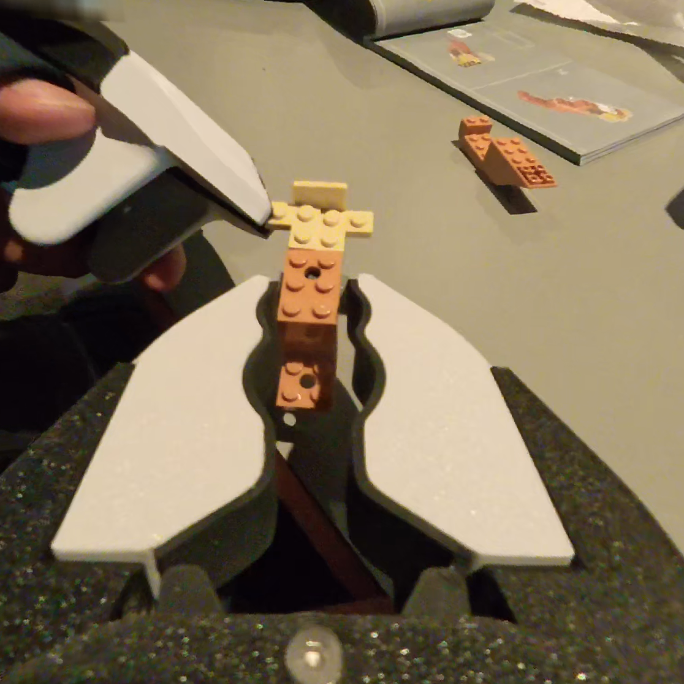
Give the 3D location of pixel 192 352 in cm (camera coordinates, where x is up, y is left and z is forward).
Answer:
(-0.2, 3.0, 9.5)

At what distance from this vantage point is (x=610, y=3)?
44.3 centimetres

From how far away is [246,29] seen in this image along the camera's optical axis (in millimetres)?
372

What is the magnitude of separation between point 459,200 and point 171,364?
0.198m

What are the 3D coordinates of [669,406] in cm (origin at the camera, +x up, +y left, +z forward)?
(-2.2, -11.4, 18.2)

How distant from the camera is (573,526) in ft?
0.230

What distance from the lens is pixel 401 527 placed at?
0.070 meters

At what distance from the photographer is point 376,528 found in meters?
0.074

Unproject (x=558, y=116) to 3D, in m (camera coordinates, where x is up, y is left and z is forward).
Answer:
(0.144, -0.135, 0.314)

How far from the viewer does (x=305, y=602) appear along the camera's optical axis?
133mm

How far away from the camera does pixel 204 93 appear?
296mm

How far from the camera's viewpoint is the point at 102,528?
0.065 m

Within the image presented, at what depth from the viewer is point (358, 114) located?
299 millimetres
